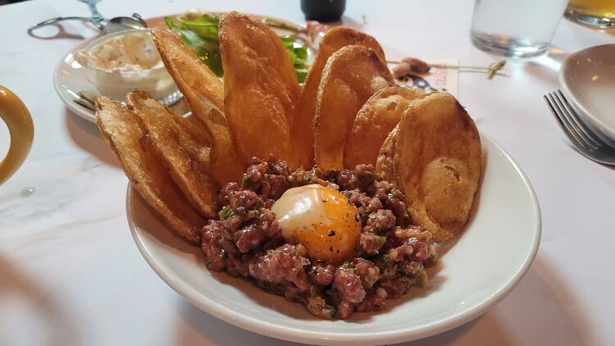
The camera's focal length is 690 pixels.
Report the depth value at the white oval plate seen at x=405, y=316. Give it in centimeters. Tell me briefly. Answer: About 33.1 cm.
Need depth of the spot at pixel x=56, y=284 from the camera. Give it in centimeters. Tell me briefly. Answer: 39.5 cm, roughly.
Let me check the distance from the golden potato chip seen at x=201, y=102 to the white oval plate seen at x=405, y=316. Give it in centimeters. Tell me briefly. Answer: Looks like 18.1 cm.
